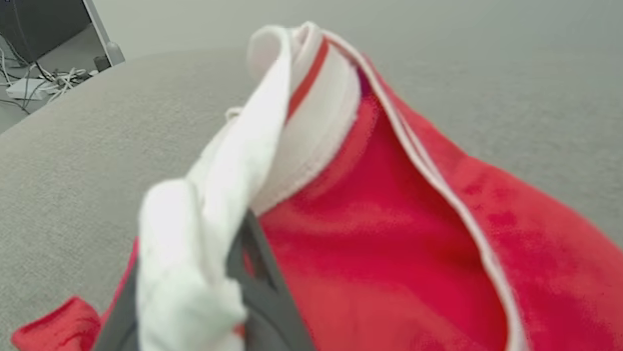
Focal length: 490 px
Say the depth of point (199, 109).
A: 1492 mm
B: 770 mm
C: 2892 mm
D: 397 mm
D

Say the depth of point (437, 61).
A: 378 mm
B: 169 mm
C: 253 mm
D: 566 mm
A

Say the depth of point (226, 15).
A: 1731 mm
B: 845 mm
B

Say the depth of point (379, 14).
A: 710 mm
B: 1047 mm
A

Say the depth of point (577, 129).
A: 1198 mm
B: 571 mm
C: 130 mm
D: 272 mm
D

